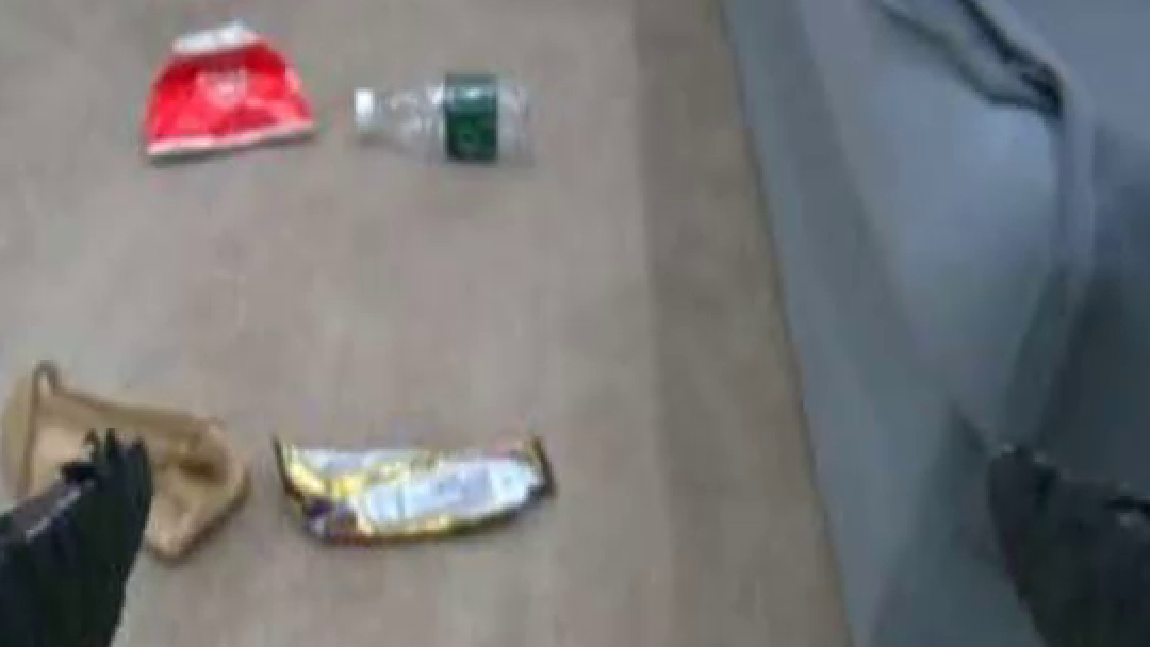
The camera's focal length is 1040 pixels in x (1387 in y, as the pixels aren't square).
The estimated depth of the green label from the camera is 104 cm.
Measured from the camera, the farther of the red-and-white packet and the shiny wrapper is the red-and-white packet.
The true length of the red-and-white packet, not its pixel size, is 15 cm.
Measured end to end, the shiny wrapper is approximately 19 cm.
The segment joining the red-and-white packet and the shiny wrapper has a length of 46 cm.
